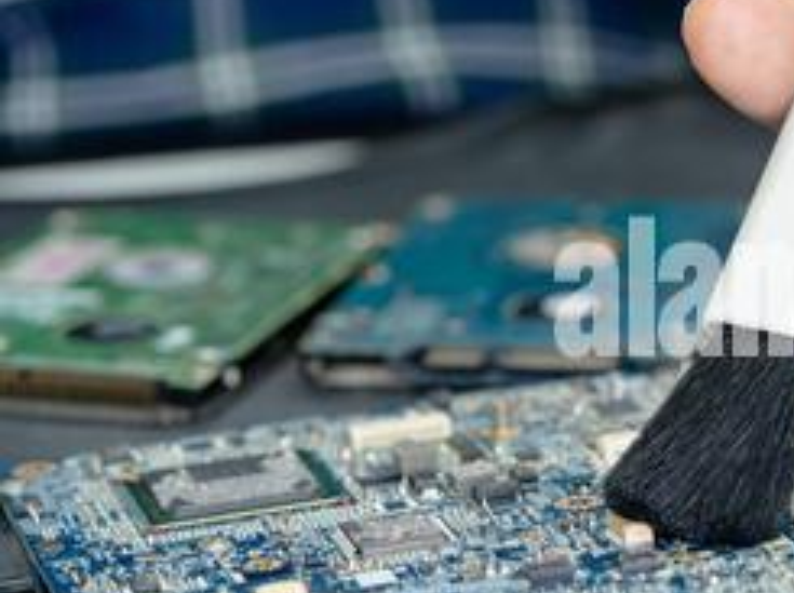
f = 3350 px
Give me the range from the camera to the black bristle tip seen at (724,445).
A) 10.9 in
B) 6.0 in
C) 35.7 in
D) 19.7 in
D) 19.7 in
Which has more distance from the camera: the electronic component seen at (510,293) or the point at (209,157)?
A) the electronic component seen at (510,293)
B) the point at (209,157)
B) the point at (209,157)
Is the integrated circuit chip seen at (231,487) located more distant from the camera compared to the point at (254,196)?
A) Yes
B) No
B) No
